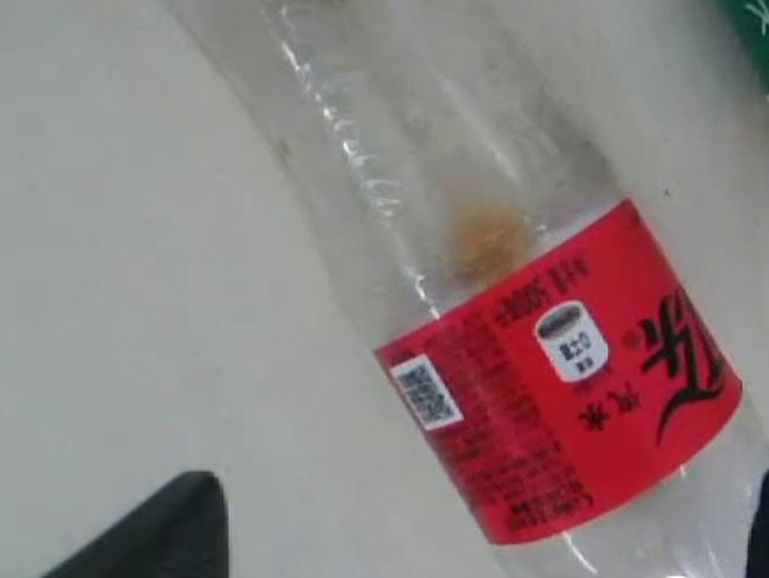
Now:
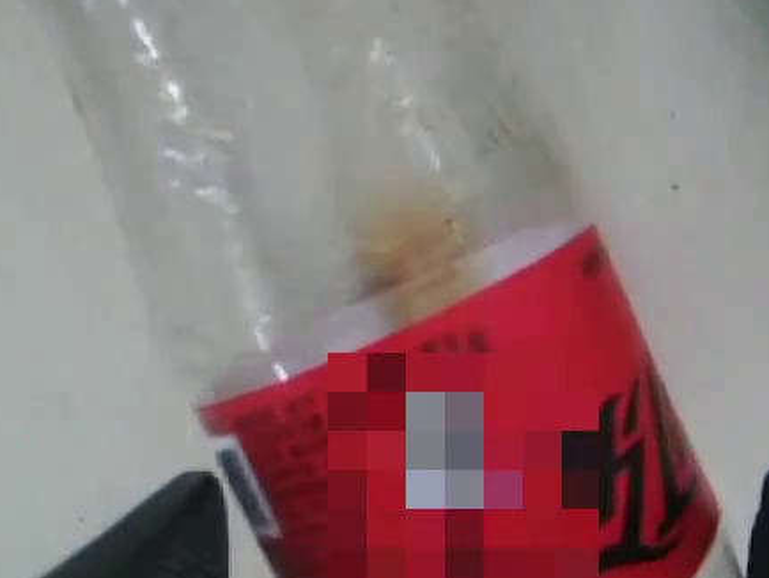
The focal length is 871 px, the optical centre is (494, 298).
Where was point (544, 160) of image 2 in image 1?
[570, 176]
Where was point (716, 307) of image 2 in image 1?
[701, 279]
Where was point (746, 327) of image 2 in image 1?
[724, 292]
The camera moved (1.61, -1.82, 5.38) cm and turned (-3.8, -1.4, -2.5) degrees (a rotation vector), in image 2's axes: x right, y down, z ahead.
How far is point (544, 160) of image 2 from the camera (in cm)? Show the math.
Same point in image 1: (570, 176)
Lens distortion: small
Without the rotation = (570, 176) rotated by (3.8, 1.4, 2.5) degrees = (599, 120)
Parallax in x = 599 - 544 = 55 px
Pixels from centre = 599 - 494 = 105 px
Depth = (focal length * move right - pixels from centre * move ahead) / parallax = (871 * 1.61 - 105 * 5.38) / 55 = (1402.31 - 564.9) / 55 = 837.41 / 55 = 15.2 cm
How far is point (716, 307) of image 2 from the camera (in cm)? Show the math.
Same point in image 1: (701, 279)
Lens distortion: small
Without the rotation = (701, 279) rotated by (3.8, 1.4, 2.5) degrees = (726, 230)
Parallax in y = 230 - 307 = -77 px
Pixels from centre = 230 - 298 = -68 px
Depth = (focal length * move down - pixels from centre * move ahead) / parallax = (871 * (-1.82) - (-68) * 5.38) / (-77) = (-1585.22 - (-365.84)) / (-77) = -1219.38 / (-77) = 15.8 cm
